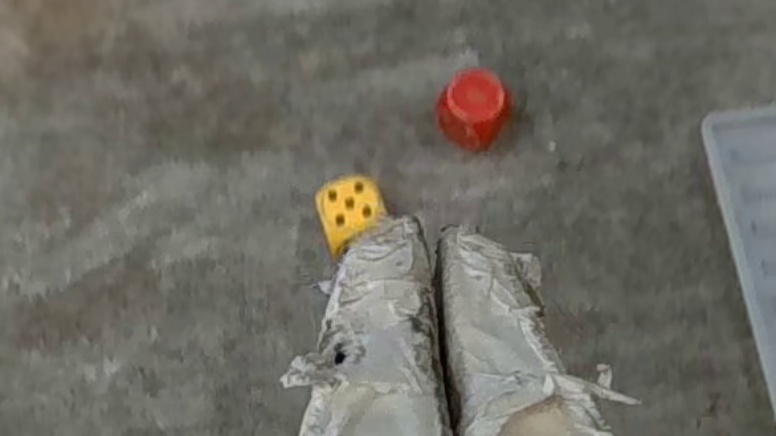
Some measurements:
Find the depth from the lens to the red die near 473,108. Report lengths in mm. Roughly 689 mm.
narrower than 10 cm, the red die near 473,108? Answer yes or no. Yes
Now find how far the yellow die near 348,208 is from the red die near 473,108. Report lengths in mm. 133 mm
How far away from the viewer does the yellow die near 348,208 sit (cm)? About 66.8 cm.
